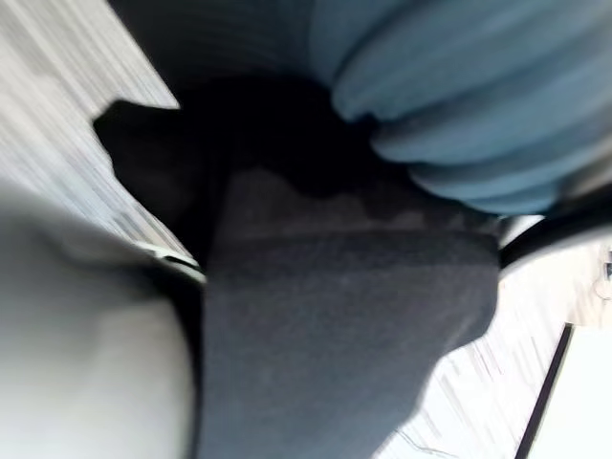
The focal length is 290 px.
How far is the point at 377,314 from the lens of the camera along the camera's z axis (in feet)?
0.227

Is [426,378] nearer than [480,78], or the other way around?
[480,78]

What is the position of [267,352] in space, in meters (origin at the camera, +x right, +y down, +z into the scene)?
(-0.011, 0.026, 0.065)

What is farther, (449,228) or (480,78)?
(449,228)

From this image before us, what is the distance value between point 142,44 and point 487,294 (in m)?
0.104

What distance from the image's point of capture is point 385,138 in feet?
0.209

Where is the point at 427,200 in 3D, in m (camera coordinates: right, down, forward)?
(0.028, -0.010, 0.072)

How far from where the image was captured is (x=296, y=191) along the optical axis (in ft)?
0.216

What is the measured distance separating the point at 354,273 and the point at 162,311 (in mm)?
43

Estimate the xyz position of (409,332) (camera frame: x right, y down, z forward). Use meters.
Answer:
(0.024, 0.024, 0.074)

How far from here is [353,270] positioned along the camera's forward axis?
0.210 ft

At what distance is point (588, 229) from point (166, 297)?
97 mm

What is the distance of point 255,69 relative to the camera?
0.066 m

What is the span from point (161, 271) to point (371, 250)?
0.164ft

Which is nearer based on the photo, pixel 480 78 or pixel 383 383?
pixel 480 78

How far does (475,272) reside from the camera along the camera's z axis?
71mm

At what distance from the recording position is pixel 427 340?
0.077 meters

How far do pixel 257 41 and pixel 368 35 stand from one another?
2.4 cm

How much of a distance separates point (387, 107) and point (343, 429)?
82 millimetres

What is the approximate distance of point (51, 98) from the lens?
0.582 metres

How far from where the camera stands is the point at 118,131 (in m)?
0.069
